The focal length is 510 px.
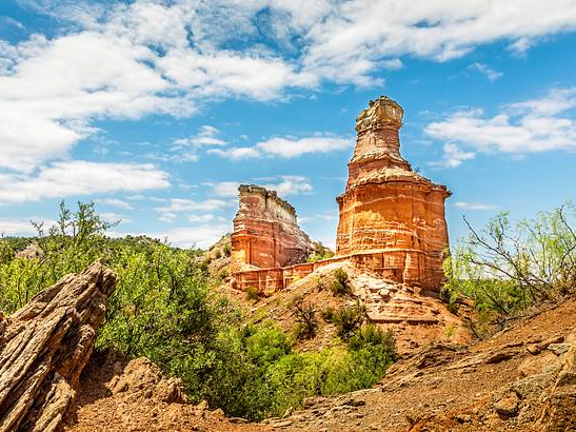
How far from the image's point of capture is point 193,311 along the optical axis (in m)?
17.0

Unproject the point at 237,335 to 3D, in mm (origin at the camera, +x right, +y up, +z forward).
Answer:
(-1945, -4592, 19334)

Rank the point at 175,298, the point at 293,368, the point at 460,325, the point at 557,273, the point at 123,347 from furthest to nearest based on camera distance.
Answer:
1. the point at 460,325
2. the point at 293,368
3. the point at 557,273
4. the point at 175,298
5. the point at 123,347

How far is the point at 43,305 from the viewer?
11244mm

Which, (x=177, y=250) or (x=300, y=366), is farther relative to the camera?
(x=300, y=366)

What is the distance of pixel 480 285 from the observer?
25.1m

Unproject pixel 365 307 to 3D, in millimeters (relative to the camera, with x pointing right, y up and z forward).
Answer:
(5148, -6043, 33666)

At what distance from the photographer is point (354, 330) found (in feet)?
104

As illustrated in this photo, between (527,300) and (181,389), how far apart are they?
17.9m

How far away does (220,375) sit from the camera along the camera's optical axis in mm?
16588

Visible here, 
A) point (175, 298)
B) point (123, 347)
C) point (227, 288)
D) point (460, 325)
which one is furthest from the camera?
point (227, 288)

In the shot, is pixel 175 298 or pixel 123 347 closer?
pixel 123 347

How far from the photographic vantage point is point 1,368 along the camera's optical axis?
9.28m

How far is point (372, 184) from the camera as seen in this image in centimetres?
3903

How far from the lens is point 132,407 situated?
10.5 metres

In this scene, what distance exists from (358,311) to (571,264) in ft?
48.9

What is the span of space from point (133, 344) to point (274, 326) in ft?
69.9

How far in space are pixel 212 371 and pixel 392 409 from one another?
317 inches

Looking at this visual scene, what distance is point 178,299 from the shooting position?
16.8 meters

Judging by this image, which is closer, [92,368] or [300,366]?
[92,368]

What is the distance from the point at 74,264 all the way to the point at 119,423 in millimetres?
7853

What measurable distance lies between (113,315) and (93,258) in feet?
11.0

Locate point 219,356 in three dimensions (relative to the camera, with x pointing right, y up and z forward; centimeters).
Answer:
(-231, -475, 1698)
